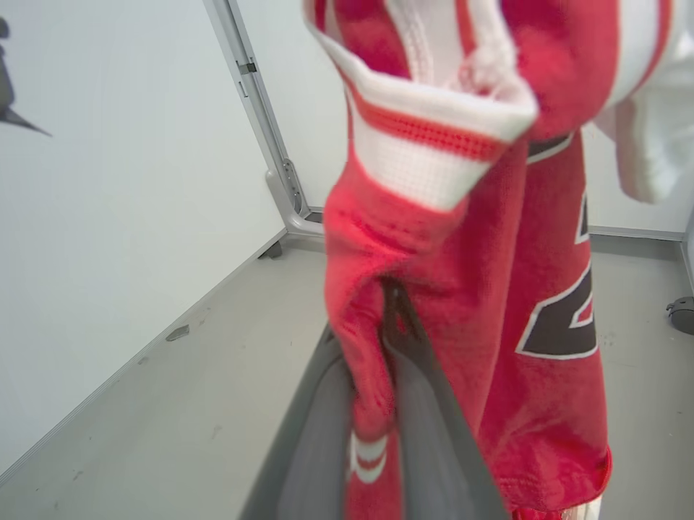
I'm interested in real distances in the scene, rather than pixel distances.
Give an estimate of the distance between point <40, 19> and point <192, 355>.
26.9 in
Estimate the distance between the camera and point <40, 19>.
20.9 in
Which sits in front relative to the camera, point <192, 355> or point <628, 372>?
point <628, 372>
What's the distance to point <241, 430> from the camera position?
25.4 in
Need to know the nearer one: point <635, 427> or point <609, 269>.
point <635, 427>
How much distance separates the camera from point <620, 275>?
27.4 in
